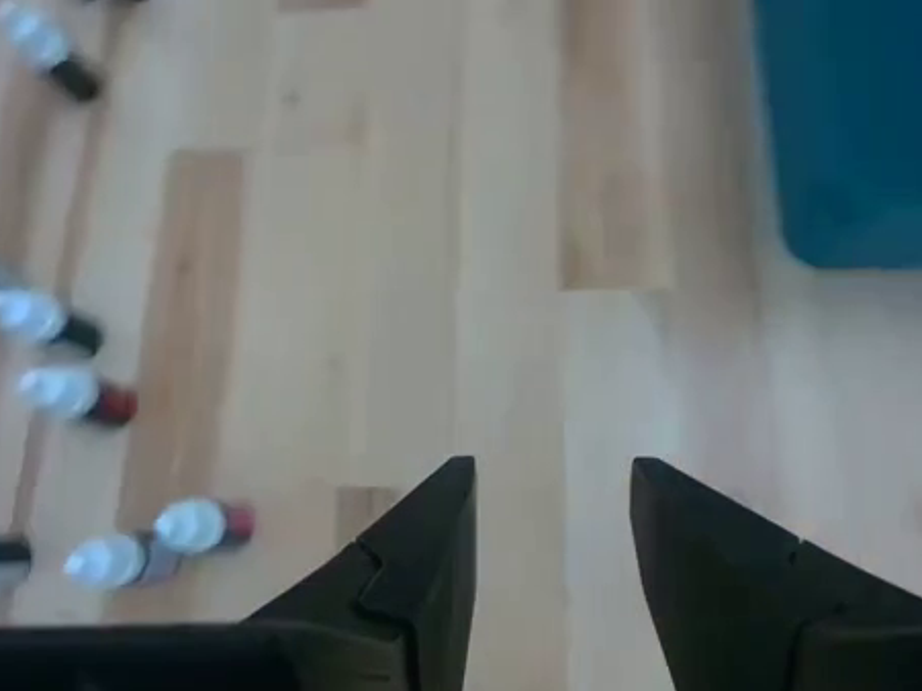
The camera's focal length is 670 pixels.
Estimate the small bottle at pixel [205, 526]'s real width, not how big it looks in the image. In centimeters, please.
Something like 1.8 cm.
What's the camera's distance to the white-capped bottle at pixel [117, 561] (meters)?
Roughly 0.221 m from the viewpoint.
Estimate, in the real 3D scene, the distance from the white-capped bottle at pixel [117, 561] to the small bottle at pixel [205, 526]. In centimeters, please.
Approximately 3.1 cm.
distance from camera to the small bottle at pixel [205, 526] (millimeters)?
I'd say 224 mm.
